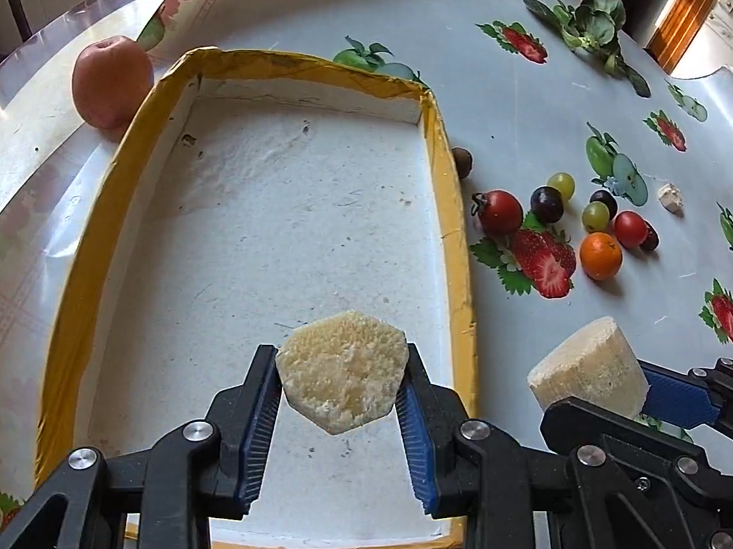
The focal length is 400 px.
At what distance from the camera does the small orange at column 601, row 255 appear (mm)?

That's 235 millimetres.

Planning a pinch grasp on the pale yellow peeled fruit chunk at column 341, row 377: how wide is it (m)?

roughly 0.034 metres

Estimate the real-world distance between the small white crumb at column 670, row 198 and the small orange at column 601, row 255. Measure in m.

0.186 metres or so.

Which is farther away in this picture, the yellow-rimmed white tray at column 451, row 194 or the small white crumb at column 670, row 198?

I'd go with the small white crumb.

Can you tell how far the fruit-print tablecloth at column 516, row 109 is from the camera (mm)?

About 320 millimetres.

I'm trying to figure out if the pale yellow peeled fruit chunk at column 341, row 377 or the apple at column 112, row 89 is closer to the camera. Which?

The pale yellow peeled fruit chunk.

